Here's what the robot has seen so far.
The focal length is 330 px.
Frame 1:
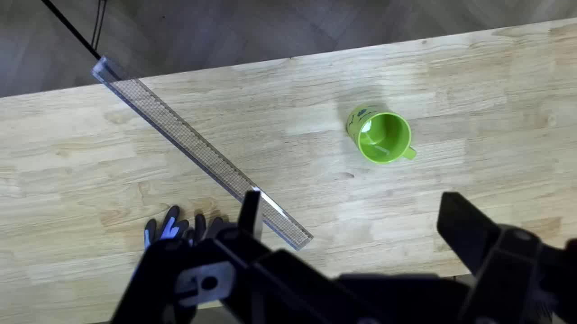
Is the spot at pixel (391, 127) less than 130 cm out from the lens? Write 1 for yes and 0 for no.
1
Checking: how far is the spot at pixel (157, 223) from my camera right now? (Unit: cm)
67.1 cm
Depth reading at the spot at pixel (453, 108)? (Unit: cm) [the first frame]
61.1 cm
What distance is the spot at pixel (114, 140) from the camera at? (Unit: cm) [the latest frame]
61.1 cm
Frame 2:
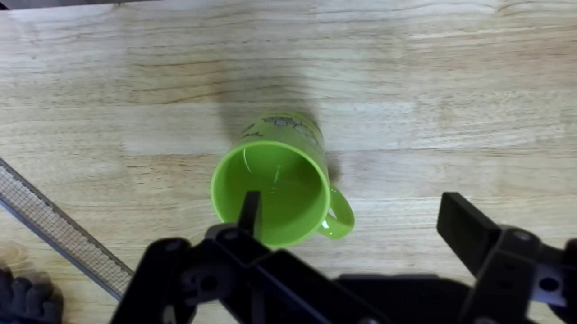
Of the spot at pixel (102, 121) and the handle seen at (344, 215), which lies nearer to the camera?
The handle seen at (344, 215)
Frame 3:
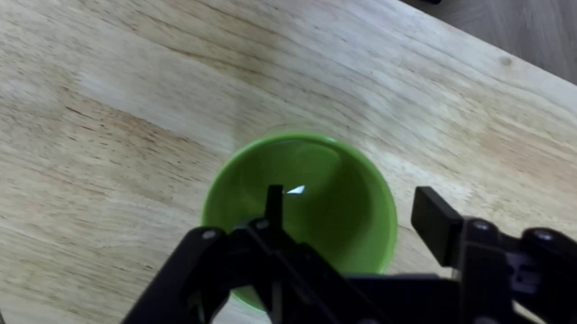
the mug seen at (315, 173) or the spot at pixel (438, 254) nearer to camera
The spot at pixel (438, 254)
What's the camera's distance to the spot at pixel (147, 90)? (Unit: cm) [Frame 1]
58.1 cm
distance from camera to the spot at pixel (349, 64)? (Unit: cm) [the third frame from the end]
57.8 cm
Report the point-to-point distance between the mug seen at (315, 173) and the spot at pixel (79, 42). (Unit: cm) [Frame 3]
17.7 cm
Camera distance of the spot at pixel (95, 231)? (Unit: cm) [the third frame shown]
23.9 cm
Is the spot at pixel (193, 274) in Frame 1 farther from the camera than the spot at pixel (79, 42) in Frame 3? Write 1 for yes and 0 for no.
0
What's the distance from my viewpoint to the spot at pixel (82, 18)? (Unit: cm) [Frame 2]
28.8 cm
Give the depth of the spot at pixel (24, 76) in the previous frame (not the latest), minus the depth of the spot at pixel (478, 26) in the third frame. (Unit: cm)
-64.9 cm
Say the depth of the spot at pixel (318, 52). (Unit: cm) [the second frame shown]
28.6 cm
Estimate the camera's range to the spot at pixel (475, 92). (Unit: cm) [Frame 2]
28.9 cm
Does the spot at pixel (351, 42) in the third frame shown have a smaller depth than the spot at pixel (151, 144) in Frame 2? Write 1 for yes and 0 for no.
1
